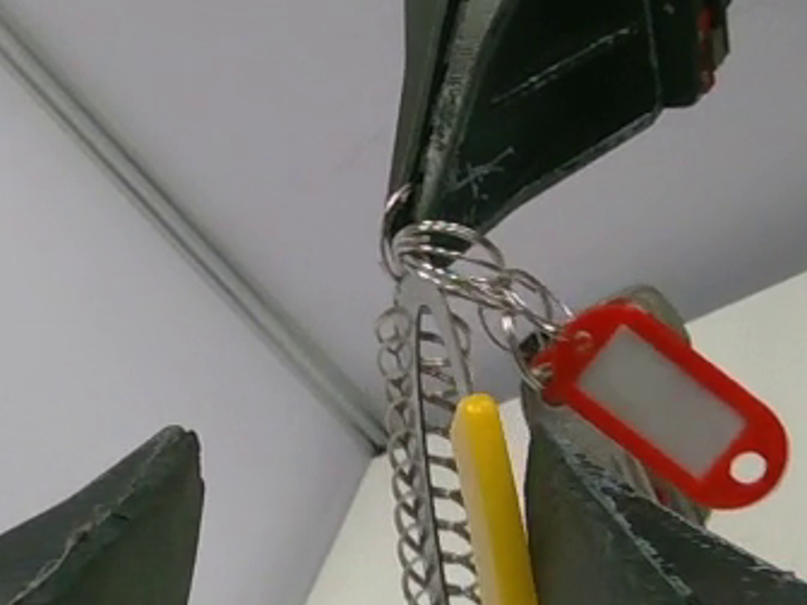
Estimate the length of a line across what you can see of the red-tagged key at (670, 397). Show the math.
Physical size: about 2.3 cm
Edges: (632, 455), (699, 356)
Size in pixels = sqrt((699 - 632)^2 + (455 - 356)^2) = 120 px
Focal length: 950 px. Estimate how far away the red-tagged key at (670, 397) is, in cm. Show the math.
Distance from the camera = focal length * physical size / size in pixels = 950 * 2.3 / 120 = 18.2 cm
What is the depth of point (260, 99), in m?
0.894
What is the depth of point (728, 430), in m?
0.177
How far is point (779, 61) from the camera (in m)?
0.719
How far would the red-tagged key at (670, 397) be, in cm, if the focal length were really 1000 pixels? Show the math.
Distance from the camera = focal length * physical size / size in pixels = 1000 * 2.3 / 120 = 19.2 cm
